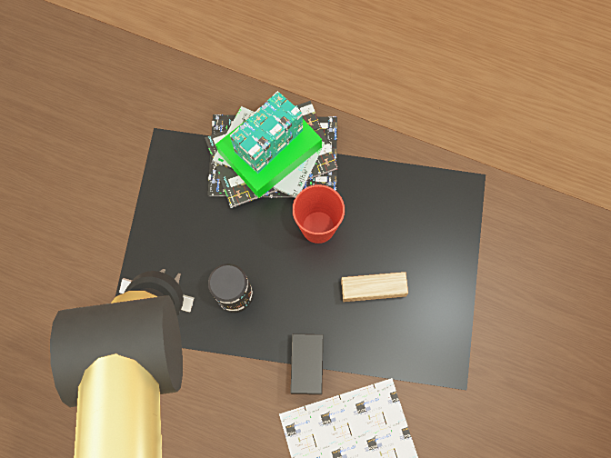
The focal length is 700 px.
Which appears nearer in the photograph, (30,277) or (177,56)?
(30,277)

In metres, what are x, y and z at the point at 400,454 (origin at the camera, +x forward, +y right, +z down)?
(1.212, 0.166, 0.393)

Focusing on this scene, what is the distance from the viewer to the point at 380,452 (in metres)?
1.21

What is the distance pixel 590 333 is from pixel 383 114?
1075mm

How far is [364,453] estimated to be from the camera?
1.21 meters

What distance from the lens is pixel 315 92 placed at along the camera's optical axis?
2.17 m

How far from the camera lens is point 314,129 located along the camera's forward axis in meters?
1.35

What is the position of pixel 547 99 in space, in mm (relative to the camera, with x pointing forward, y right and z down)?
(2155, 755, -404)

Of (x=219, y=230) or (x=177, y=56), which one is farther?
(x=177, y=56)

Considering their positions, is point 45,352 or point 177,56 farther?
point 177,56

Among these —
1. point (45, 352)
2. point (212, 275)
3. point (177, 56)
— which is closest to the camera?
point (212, 275)

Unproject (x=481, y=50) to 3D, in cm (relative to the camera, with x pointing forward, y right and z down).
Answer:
(220.4, 55.9, -56.8)

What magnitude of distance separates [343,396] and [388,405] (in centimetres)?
8.2

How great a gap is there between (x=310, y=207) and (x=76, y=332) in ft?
2.26

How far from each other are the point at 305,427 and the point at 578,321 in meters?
0.54

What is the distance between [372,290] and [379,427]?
0.24 meters

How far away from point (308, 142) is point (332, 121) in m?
0.11

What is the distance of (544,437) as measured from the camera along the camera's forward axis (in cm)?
121.8

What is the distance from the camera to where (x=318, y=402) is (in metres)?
1.24

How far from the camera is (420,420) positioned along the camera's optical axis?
1.23 meters

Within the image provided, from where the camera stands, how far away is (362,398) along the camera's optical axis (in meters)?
1.24

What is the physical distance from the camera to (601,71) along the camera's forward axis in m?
2.18

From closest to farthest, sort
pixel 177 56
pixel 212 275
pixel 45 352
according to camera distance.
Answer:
1. pixel 212 275
2. pixel 45 352
3. pixel 177 56
